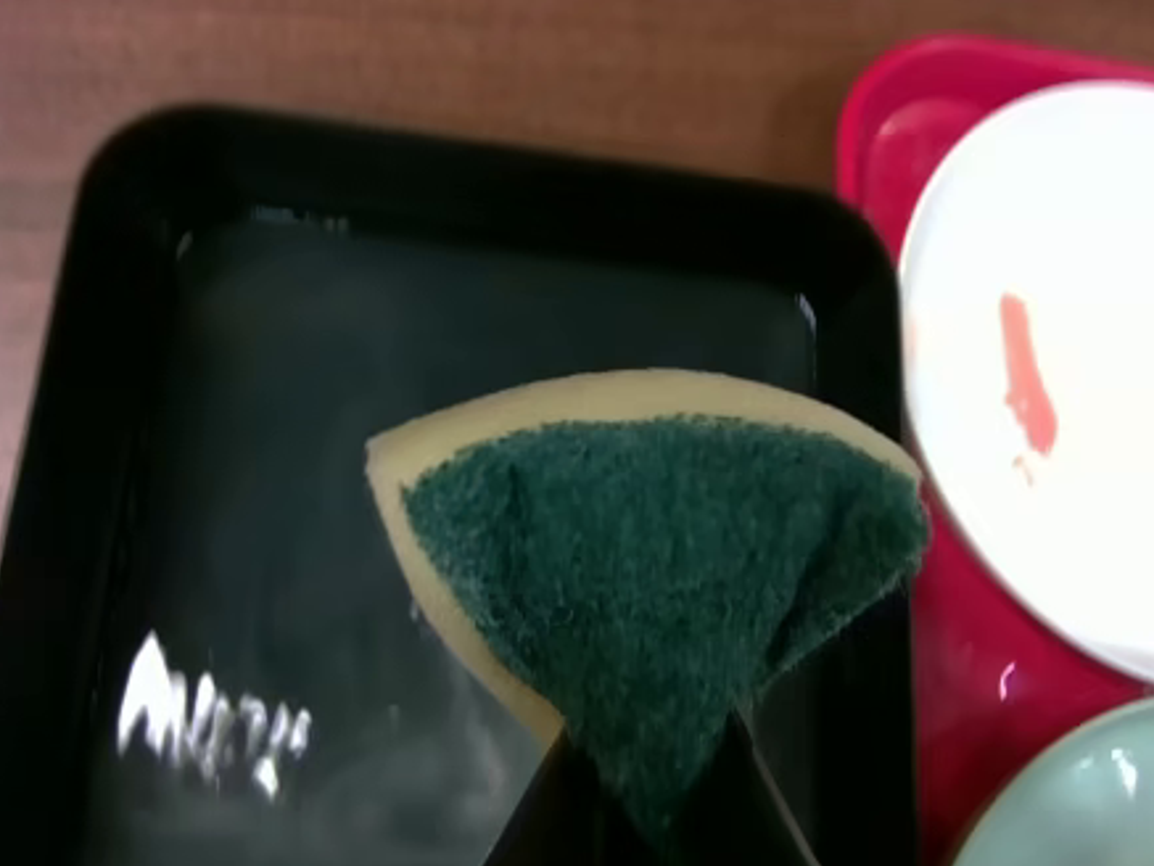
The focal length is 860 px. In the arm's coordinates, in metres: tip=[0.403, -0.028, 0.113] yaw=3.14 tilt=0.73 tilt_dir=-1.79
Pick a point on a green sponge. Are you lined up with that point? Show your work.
Green sponge: pixel (658, 547)
Spot straight below the gripper: (651, 746)
Offset right in the image: about -0.004 m
Offset up in the image: about 0.019 m
Image right, in the arm's axes = (cos(yaw), sin(yaw)) = (cos(3.14), sin(3.14)) = (-1.000, 0.002)
Image up, in the arm's axes = (-sin(yaw), cos(yaw)) = (-0.002, -1.000)
Move = offset right * image right + offset up * image up = -0.004 * (-1.000, 0.002) + 0.019 * (-0.002, -1.000) = (0.004, -0.019) m
New position = tip + move = (0.403, -0.028) + (0.004, -0.019) = (0.407, -0.047) m
Distance to move = sqrt(0.004^2 + (-0.019)^2) = 0.019 m
Lined up (within 0.02 m)? 0.019 < 0.02, so yes
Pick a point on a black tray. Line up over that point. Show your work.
Black tray: pixel (159, 497)
Spot straight below the gripper: (651, 746)
Offset right in the image: about -0.098 m
Offset up in the image: about 0.047 m
Image right, in the arm's axes = (cos(yaw), sin(yaw)) = (cos(3.14), sin(3.14)) = (-1.000, 0.002)
Image up, in the arm's axes = (-sin(yaw), cos(yaw)) = (-0.002, -1.000)
Move = offset right * image right + offset up * image up = -0.098 * (-1.000, 0.002) + 0.047 * (-0.002, -1.000) = (0.098, -0.047) m
New position = tip + move = (0.403, -0.028) + (0.098, -0.047) = (0.501, -0.075) m
Distance to move = sqrt(0.098^2 + (-0.047)^2) = 0.109 m
Already lined up (within 0.02 m)? 0.109 >= 0.02, so no
